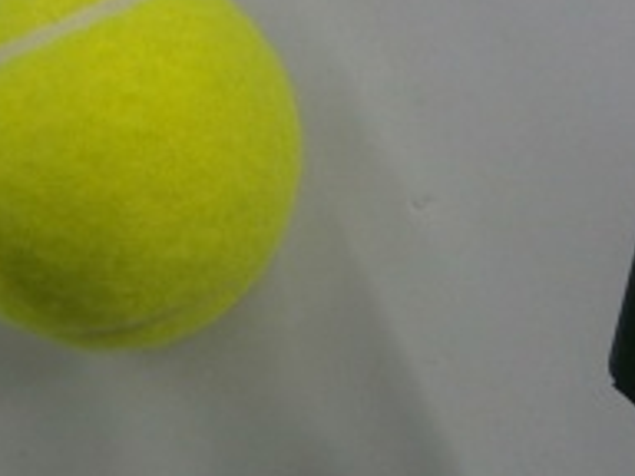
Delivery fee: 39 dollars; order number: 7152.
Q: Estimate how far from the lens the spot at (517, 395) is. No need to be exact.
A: I'd say 16 centimeters.
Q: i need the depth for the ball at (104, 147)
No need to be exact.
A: It's about 9 centimeters away.
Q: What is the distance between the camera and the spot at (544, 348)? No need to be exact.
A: It's about 16 centimeters away.
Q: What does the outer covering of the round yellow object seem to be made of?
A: Fuzzy felt
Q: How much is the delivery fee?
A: The delivery fee is 39 dollars.
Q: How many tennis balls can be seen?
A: One
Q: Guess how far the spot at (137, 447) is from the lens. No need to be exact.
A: That's 14 centimeters.
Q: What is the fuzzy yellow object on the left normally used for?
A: It is normally used for playing tennis.
